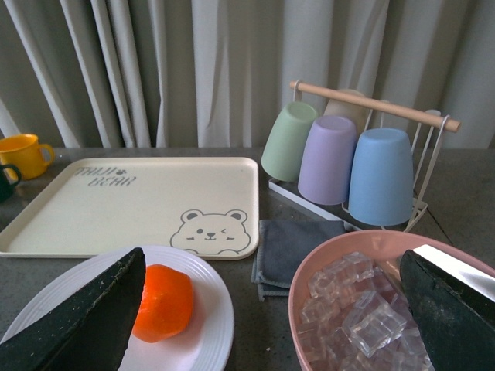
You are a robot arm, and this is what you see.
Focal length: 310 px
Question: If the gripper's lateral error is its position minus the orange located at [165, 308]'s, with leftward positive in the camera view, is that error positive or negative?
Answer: Negative.

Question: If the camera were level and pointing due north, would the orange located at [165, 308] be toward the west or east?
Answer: West.

